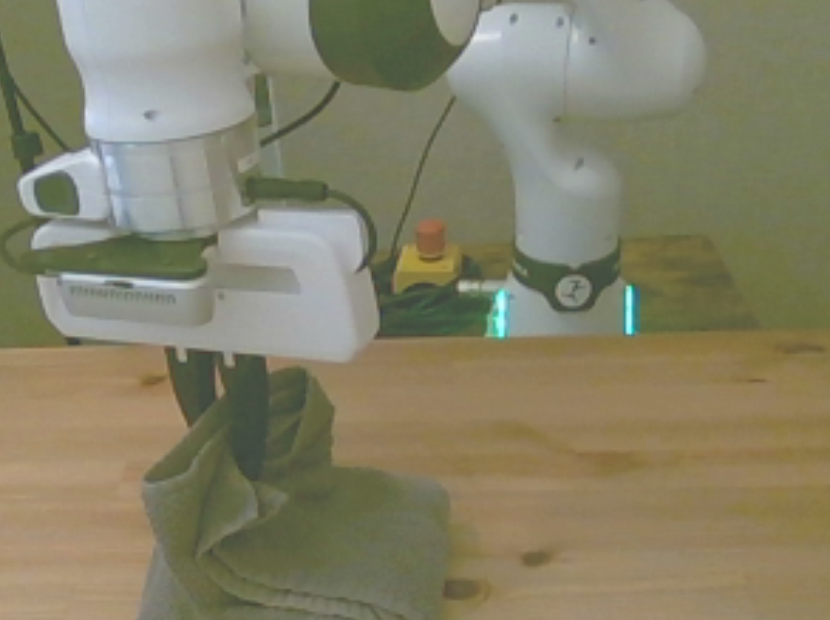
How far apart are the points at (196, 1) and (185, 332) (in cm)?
18.1
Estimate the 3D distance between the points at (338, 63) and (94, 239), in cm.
16.5
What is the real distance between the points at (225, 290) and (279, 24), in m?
0.14
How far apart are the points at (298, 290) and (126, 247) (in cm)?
10.6
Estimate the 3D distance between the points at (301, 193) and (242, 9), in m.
0.10
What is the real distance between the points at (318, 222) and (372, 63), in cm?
8.2
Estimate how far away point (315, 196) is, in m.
0.57
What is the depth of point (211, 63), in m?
0.54
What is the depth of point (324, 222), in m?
0.57
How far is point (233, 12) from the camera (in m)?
0.55
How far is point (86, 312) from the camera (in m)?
0.64
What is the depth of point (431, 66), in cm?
56.6
